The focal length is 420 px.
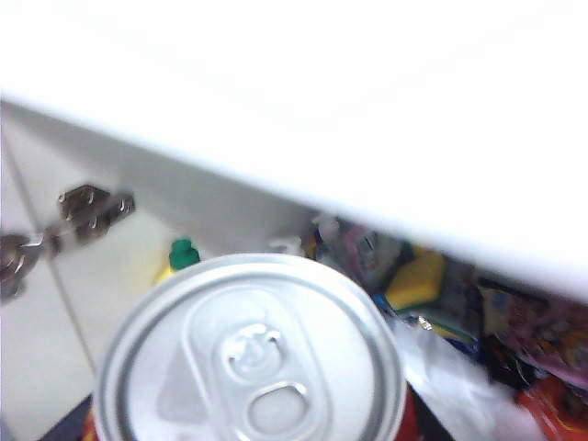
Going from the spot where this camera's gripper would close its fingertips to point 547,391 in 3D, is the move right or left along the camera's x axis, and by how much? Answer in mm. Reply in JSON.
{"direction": "right", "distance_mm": 249}

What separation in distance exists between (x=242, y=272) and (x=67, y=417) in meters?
0.042

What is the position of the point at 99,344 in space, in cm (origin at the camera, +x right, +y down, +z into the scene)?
(-19.4, 12.2, 40.9)

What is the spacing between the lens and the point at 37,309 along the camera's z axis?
34.3 cm

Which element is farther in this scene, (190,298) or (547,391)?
(547,391)

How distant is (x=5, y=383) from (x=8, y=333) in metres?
0.046

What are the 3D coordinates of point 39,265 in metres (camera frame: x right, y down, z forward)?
(-0.206, 0.037, 0.332)

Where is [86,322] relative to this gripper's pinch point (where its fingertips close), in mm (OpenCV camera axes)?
(-187, 58, 292)

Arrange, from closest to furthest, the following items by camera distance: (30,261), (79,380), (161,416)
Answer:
(161,416) → (30,261) → (79,380)

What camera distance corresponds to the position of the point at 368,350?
9.0cm

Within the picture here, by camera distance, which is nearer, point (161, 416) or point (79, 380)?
point (161, 416)

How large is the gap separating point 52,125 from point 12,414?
245 mm

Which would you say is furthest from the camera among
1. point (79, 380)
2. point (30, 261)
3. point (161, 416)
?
point (79, 380)

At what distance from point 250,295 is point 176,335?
0.056 ft

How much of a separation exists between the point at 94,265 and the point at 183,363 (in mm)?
334

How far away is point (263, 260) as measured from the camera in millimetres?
94

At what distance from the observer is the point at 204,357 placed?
8.5 centimetres

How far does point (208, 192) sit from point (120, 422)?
414 millimetres

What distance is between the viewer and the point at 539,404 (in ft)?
1.325

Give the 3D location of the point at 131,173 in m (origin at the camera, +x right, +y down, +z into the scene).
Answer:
(-0.153, -0.042, 0.383)

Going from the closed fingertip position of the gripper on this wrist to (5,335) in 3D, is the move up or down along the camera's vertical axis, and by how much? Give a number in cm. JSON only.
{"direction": "down", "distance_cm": 5.4}

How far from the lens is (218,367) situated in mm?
84

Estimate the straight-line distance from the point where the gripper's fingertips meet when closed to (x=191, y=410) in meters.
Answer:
0.020

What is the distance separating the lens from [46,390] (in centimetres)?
37.2

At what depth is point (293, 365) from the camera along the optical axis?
0.086 metres

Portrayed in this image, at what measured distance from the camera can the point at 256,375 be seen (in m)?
0.084
